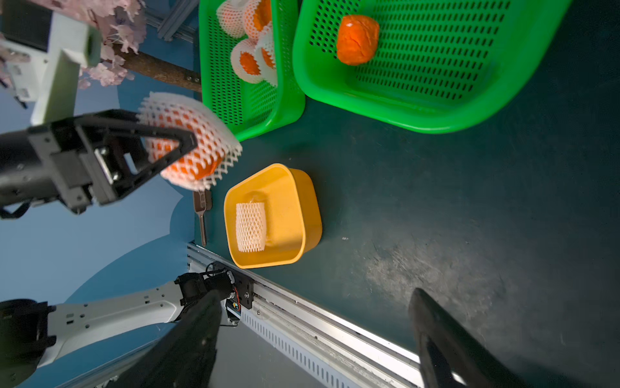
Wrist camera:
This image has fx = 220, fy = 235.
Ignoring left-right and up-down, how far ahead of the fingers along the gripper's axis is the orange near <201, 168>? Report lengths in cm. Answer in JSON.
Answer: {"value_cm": 14.8}
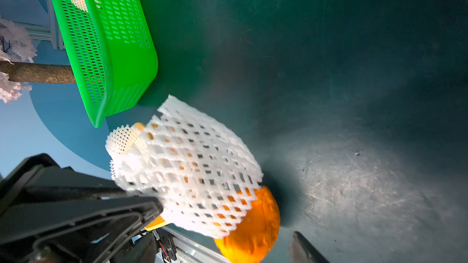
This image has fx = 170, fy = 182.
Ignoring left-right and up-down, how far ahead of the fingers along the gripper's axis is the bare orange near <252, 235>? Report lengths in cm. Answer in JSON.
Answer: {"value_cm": 4.5}
